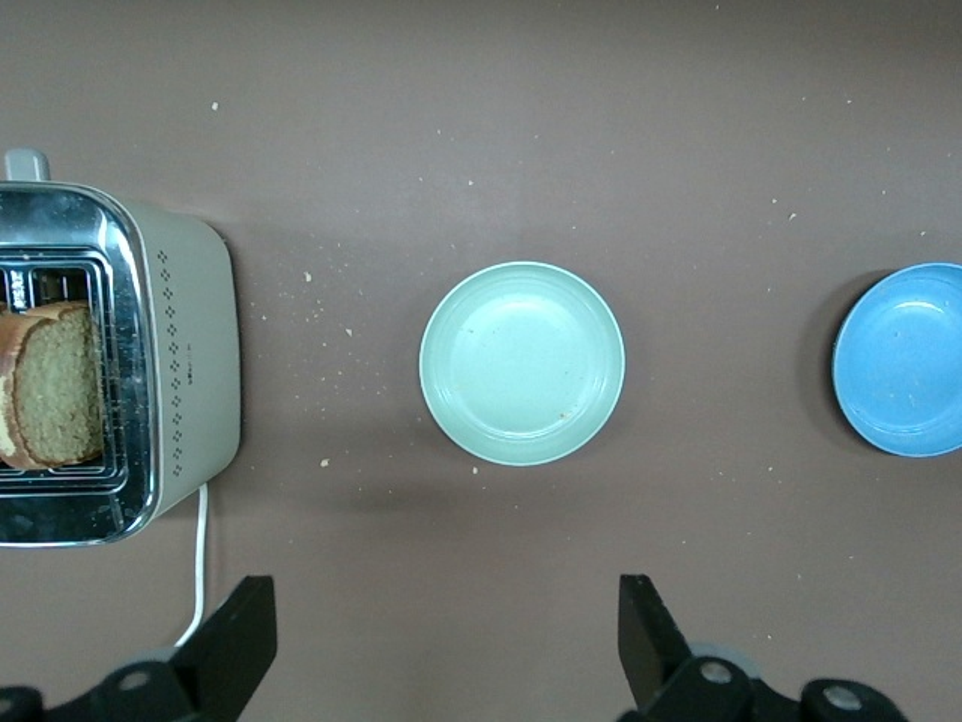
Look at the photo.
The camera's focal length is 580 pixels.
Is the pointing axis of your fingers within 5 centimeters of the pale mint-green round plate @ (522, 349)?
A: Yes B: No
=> B
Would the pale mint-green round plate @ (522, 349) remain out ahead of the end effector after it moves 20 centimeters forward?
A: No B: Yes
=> B
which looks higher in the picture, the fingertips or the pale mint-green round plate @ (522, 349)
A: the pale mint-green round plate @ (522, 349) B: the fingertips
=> A
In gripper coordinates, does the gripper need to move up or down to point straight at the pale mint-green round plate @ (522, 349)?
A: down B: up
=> B
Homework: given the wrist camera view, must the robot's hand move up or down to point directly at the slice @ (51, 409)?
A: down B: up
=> B
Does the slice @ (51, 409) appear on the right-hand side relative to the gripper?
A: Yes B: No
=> B
